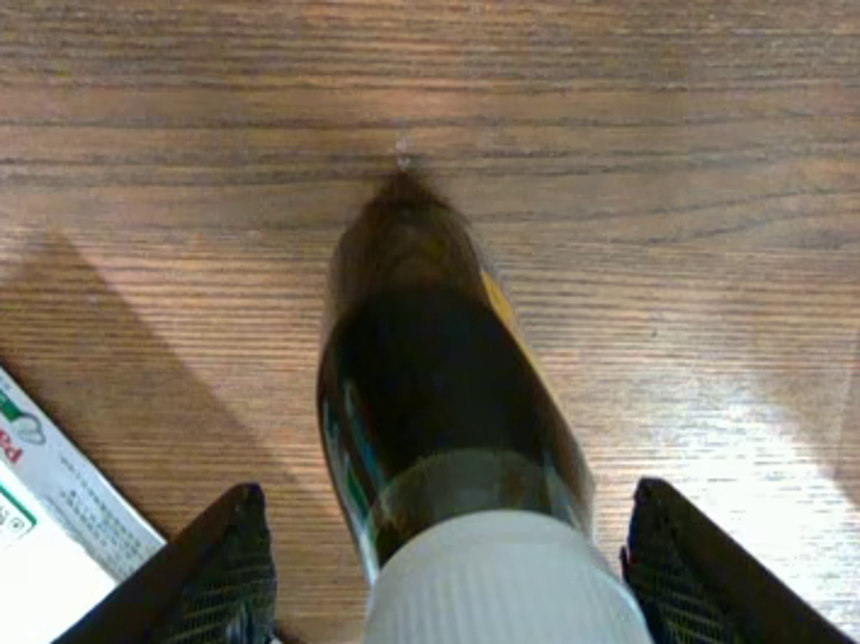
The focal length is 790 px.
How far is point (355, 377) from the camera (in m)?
0.10
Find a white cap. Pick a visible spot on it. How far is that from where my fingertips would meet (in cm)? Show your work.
Where the fingertips would meet: pixel (449, 524), depth ≈ 9.5 cm
White cap: pixel (499, 603), depth ≈ 6.6 cm
Forward = object depth - fingertip depth = 6.6 - 9.5 = -2.9 cm
Right of the fingertips ≈ 0.4 cm
Down from the fingertips ≈ -0.4 cm
Distance = √(forward² + right² + down²) = √((-2.9)² + 0.4² + (-0.4)²) = 3.0 cm
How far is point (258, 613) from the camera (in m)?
0.09
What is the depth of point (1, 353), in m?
0.17
